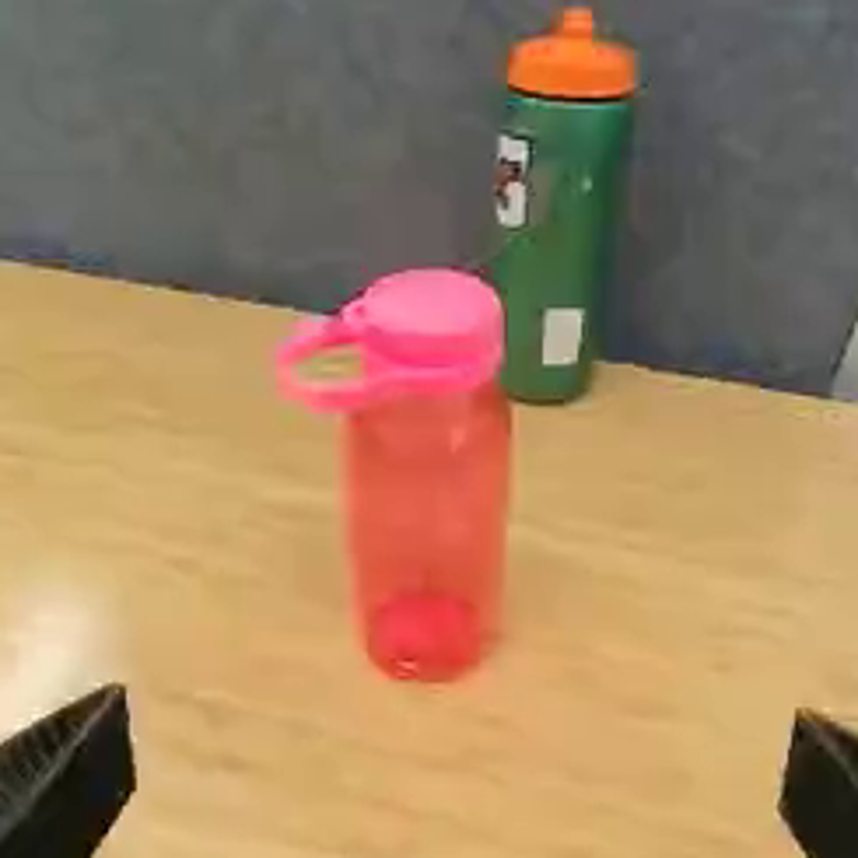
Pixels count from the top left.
Prompt: Once the photo is flipped left to right, which side of the frame holds the green bottle @ (572, 236), right or left?
Response: Left.

Prompt: After a top-bottom mirror of this image, would the green bottle @ (572, 236) sit in the right or left half?
Response: Right.

